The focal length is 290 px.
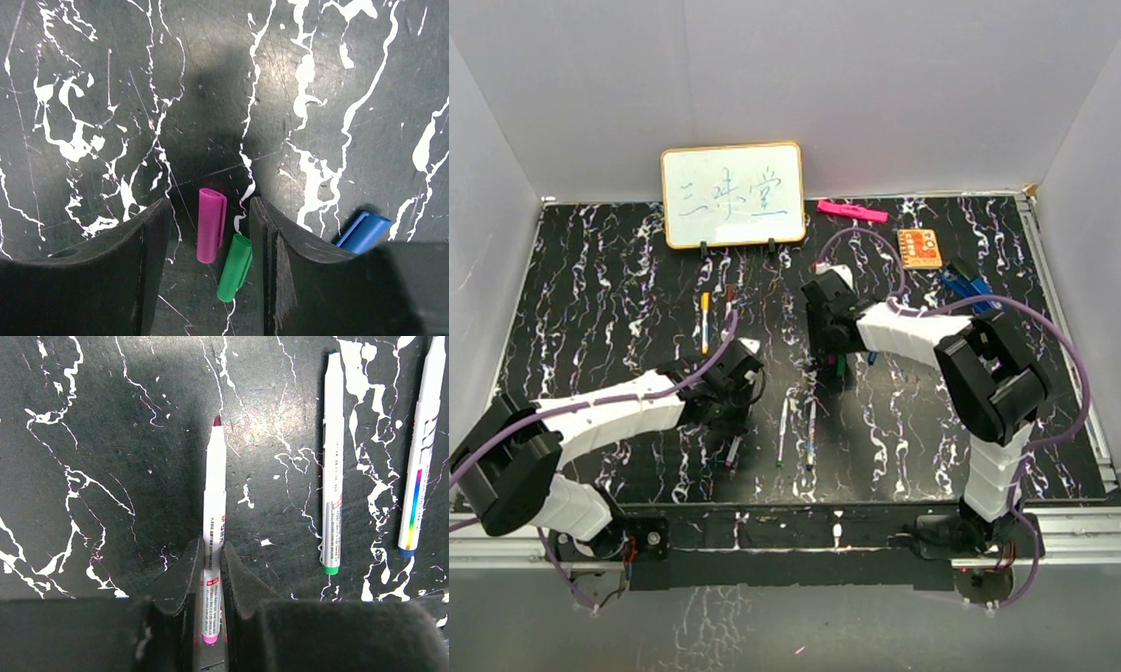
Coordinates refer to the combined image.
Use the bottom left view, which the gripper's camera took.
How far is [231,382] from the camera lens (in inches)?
5.32

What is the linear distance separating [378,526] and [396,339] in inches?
4.19

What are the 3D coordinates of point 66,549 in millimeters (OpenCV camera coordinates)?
(-88, 26, 158)

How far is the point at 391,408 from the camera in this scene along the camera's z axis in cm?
15.4

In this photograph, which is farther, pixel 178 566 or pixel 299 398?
pixel 299 398

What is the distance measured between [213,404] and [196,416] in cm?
1.0

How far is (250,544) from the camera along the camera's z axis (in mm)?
178

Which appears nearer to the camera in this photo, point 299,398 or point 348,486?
point 299,398

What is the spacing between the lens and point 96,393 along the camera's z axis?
127 millimetres

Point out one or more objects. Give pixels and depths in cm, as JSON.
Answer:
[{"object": "green pen", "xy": [332, 461], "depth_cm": 15.3}, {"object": "magenta pen", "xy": [215, 491], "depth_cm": 12.8}]

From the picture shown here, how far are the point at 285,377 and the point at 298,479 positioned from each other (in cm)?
5.4

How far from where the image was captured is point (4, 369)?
117 millimetres

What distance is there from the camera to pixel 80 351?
0.391ft

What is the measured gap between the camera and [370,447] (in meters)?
0.162

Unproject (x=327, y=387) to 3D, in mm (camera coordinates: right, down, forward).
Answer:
(49, -56, 140)

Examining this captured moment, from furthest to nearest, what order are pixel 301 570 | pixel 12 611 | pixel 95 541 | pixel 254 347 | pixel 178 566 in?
1. pixel 301 570
2. pixel 95 541
3. pixel 254 347
4. pixel 178 566
5. pixel 12 611

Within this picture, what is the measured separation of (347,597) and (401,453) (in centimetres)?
10.8

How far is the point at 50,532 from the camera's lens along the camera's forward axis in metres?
0.152
